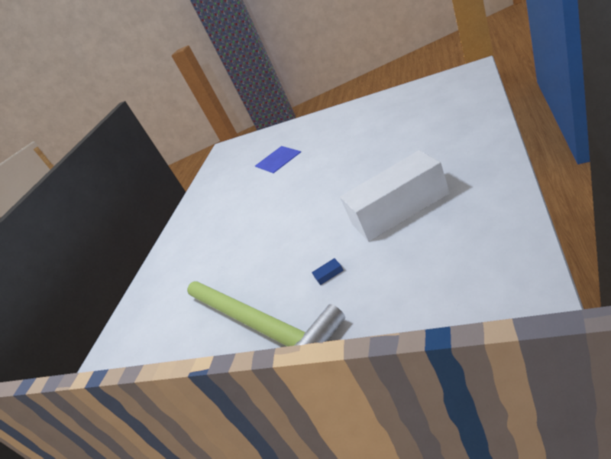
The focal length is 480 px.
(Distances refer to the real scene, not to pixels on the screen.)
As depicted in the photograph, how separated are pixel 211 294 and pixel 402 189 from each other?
1.021 ft

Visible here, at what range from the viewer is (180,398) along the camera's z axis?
0.465 meters

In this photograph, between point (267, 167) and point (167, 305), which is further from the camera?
point (267, 167)

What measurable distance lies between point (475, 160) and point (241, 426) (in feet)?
1.681

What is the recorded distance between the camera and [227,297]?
67.8 cm

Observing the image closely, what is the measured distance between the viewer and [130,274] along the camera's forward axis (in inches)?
43.69

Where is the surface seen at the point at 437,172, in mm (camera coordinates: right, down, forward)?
(185, -80, 672)

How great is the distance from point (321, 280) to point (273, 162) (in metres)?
0.422

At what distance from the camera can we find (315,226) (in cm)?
77.2

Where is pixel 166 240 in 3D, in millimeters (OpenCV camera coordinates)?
(-272, 22, 938)

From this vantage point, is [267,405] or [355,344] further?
[267,405]

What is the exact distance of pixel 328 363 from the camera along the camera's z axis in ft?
1.269

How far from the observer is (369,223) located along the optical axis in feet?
2.205

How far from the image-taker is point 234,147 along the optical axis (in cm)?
117.1

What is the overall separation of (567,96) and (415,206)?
157.9cm

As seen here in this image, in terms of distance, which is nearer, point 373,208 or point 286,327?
point 286,327

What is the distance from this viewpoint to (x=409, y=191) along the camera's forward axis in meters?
0.671
